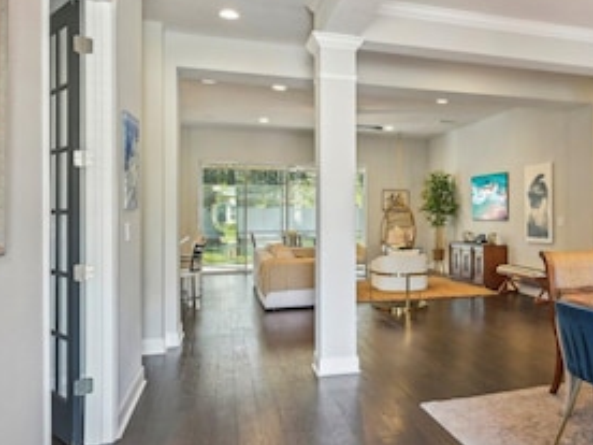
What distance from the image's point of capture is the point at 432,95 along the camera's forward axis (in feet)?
22.8

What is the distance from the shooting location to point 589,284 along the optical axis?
4.06 m

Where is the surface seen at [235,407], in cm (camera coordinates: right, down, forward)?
(-36, 127, 418)

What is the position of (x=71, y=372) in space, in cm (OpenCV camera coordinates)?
(-116, 83, 363)

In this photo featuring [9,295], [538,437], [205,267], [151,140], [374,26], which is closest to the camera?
[9,295]

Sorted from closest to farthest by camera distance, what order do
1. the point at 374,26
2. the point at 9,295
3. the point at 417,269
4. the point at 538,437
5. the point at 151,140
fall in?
the point at 9,295, the point at 538,437, the point at 374,26, the point at 151,140, the point at 417,269

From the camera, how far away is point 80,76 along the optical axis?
359cm

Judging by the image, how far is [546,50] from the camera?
493cm

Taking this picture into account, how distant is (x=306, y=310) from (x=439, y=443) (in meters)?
4.82

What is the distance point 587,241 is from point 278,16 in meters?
5.02

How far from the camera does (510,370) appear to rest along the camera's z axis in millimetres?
4547

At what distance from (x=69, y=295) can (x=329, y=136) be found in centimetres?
216

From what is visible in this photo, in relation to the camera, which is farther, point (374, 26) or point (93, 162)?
point (374, 26)

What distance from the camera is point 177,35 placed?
6033mm

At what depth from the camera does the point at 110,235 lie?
3659 mm

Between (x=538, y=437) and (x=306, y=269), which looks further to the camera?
(x=306, y=269)

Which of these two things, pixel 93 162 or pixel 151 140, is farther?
pixel 151 140

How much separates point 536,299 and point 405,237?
447 cm

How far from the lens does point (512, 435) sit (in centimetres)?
322

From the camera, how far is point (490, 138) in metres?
10.1

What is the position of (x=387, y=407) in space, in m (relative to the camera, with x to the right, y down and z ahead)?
(0.65, 1.27, 3.91)

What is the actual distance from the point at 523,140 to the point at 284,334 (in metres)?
5.21

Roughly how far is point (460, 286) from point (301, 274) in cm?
307
